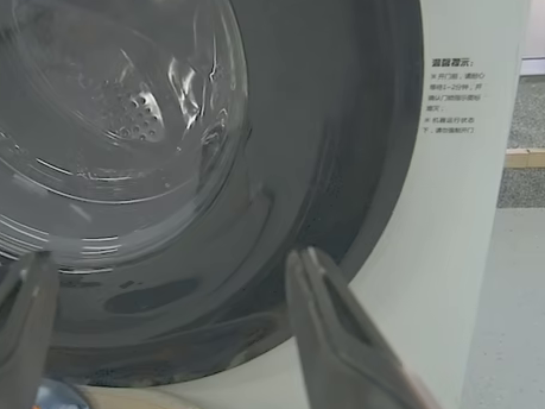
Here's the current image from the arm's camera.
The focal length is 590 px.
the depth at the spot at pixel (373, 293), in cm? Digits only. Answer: 44.3
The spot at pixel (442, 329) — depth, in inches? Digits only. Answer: 17.9
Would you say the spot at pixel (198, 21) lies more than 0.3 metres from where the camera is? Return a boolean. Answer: true
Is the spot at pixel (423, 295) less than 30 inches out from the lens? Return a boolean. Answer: true
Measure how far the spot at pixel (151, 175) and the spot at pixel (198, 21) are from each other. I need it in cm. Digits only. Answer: 12.6
